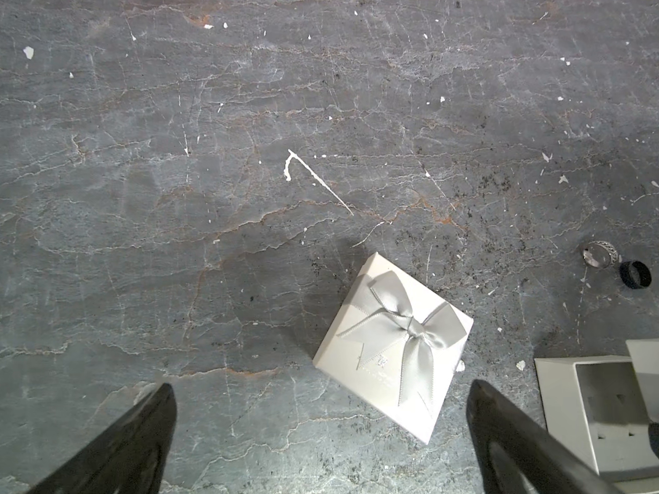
Estimate the distance that separates pixel x=468, y=34 and pixel x=254, y=86.
(1) 2.3 inches
(2) 4.6 inches
(3) 9.2 inches
(3) 9.2 inches

please estimate depth for pixel x=468, y=34
(1) 12.0 inches
(2) 7.2 inches
(3) 33.6 inches
(4) 20.1 inches
(1) 12.0 inches

Depth-wise, pixel x=375, y=490 or pixel x=374, y=216: which comes first?
(1) pixel x=374, y=216
(2) pixel x=375, y=490
(2) pixel x=375, y=490

Which object, pixel x=254, y=86 or pixel x=89, y=218, has more distance to the camera?
(1) pixel x=254, y=86
(2) pixel x=89, y=218
(1) pixel x=254, y=86

Looking at this photo, what's the depth of pixel x=569, y=187?
(1) 24.6 inches
(2) 11.0 inches
(3) 36.8 inches
(4) 16.5 inches
(2) 11.0 inches

Measure pixel x=374, y=216 to pixel x=65, y=343, straight line.
(1) 3.8 inches
(2) 8.5 inches
(3) 5.7 inches
(2) 8.5 inches

Any idea how far pixel x=569, y=187 is from pixel x=89, y=218?
(1) 15.5 inches
(2) 2.6 inches
(3) 4.7 inches
(4) 8.5 inches
(1) 15.5 inches

Judge whether pixel x=65, y=343 lies more than 10 inches away from the camera.
(1) No
(2) Yes
(1) No

